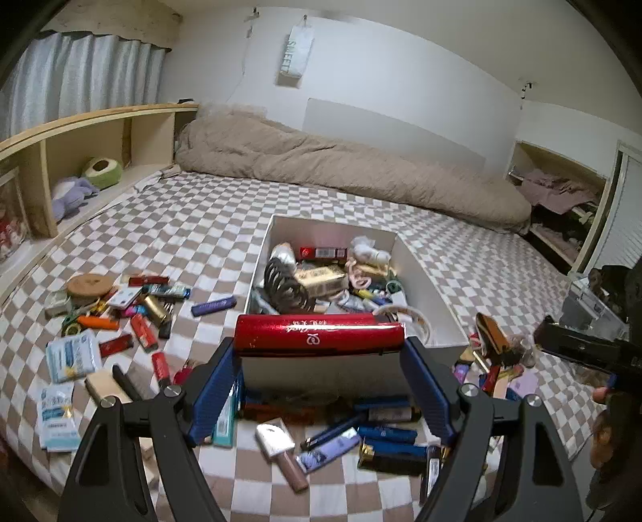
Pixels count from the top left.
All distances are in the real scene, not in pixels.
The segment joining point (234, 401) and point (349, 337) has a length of 0.216 meters.
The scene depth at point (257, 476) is 0.187 meters.
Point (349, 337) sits 0.105 meters from the camera.
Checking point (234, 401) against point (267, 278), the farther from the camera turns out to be point (267, 278).
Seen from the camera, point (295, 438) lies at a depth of 0.236 meters.
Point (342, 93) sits 1.029 meters from the camera.
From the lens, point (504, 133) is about 1.091 meters away.
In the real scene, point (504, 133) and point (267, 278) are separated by 1.800 meters, point to point.
